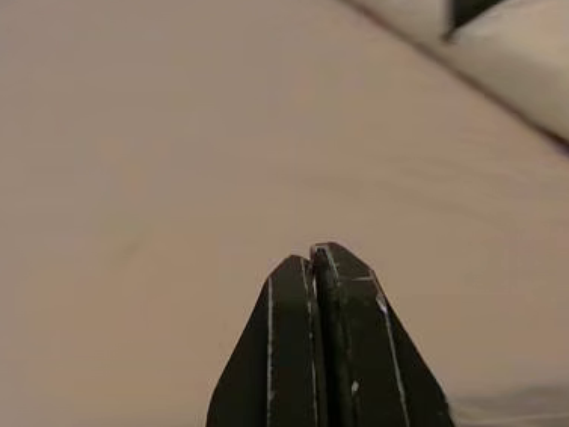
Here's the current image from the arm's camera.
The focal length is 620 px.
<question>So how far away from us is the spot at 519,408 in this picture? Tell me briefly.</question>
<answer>Along the camera's viewing axis, the spot at 519,408 is 0.478 metres out.</answer>
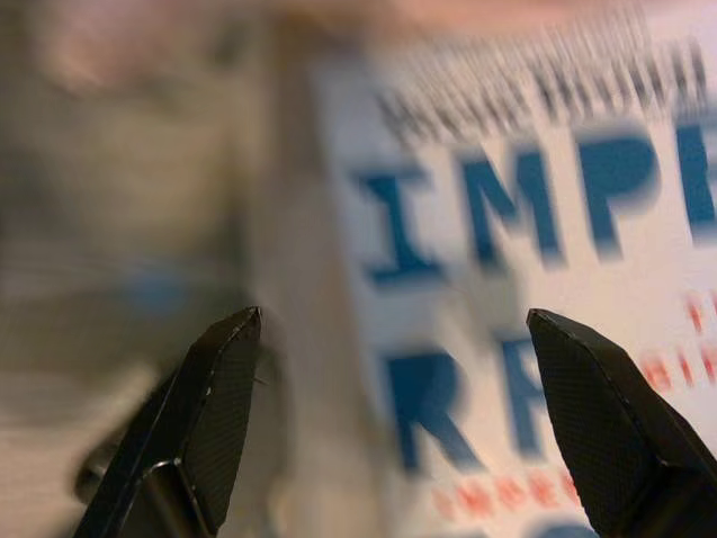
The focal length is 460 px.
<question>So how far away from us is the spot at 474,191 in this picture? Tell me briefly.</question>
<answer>Along the camera's viewing axis, the spot at 474,191 is 0.146 metres out.</answer>
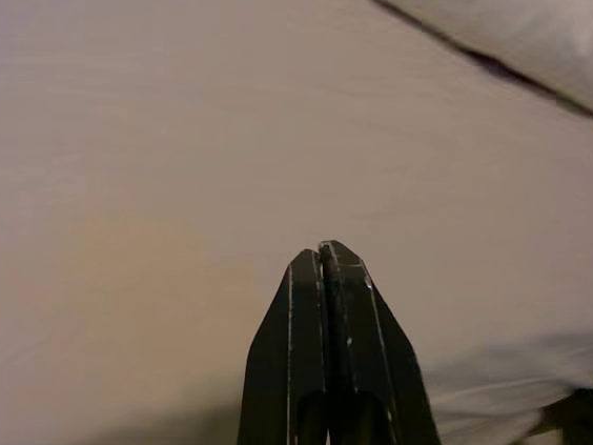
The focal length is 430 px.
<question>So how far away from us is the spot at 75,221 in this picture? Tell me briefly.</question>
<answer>Along the camera's viewing axis, the spot at 75,221 is 0.248 metres out.</answer>
